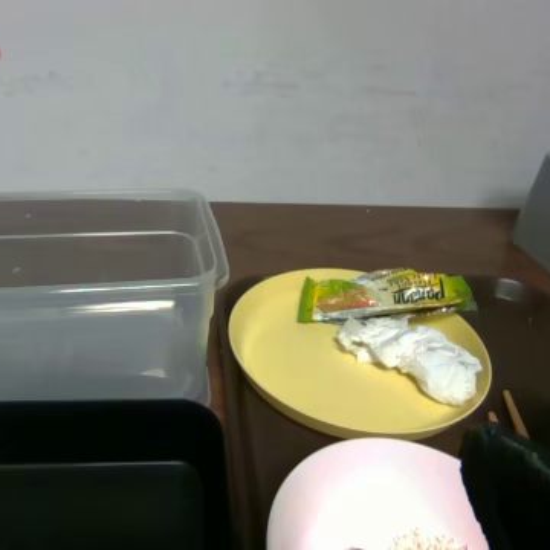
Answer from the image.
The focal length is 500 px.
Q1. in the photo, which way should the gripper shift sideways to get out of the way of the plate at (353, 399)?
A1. Left.

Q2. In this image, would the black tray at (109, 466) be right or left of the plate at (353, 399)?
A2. Left.

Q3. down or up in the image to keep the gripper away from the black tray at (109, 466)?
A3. Up.

